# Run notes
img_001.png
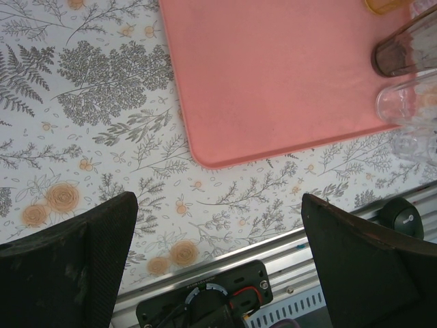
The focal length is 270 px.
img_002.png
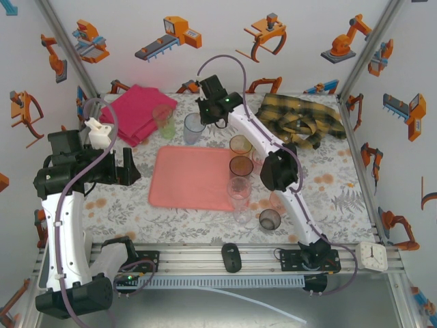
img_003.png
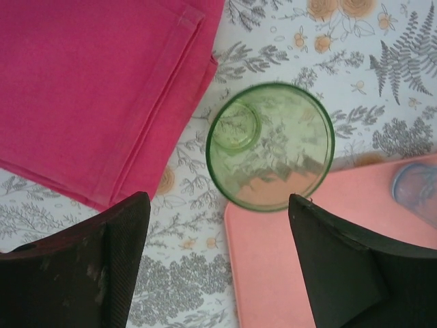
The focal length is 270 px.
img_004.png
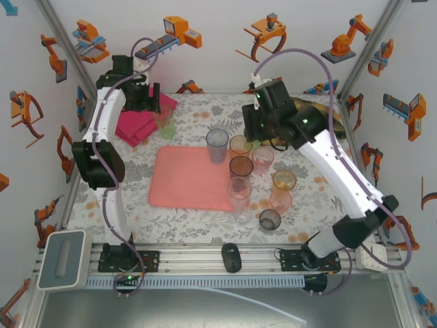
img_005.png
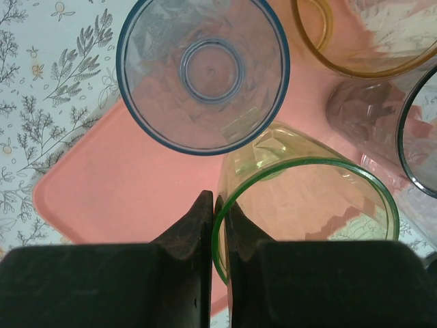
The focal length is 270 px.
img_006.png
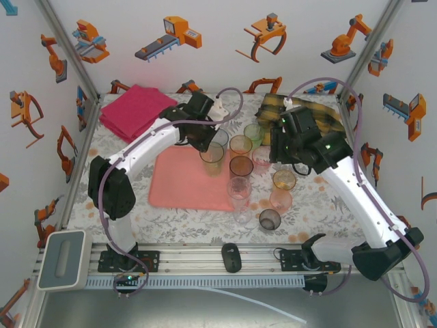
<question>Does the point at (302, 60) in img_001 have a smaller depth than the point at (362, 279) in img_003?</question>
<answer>No</answer>
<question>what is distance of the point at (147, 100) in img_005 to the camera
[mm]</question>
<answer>134</answer>
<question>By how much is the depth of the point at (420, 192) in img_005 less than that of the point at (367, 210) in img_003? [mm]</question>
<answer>46</answer>
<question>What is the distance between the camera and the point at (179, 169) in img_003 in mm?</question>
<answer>306</answer>
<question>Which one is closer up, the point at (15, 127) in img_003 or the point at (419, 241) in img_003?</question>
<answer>point at (15, 127) in img_003</answer>
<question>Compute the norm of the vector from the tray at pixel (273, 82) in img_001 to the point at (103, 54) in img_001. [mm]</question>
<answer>235</answer>
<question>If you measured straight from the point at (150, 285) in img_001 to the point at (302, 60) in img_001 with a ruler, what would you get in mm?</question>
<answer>398</answer>
